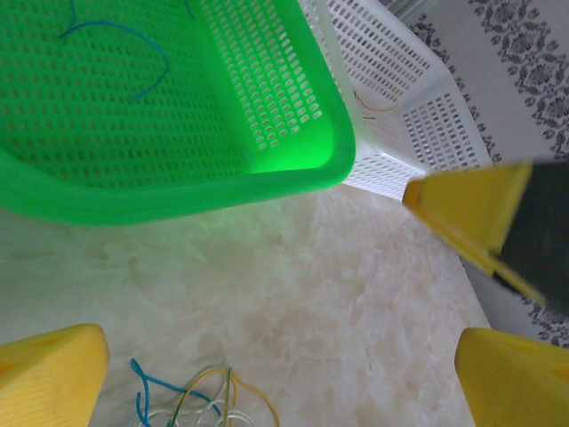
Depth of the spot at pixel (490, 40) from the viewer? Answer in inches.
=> 22.8 inches
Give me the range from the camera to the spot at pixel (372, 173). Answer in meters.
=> 0.370 meters
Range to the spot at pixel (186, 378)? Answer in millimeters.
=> 222 millimeters
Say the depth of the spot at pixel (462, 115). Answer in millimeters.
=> 547 millimeters
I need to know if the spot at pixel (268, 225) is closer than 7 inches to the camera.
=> No
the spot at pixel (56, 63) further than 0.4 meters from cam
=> No
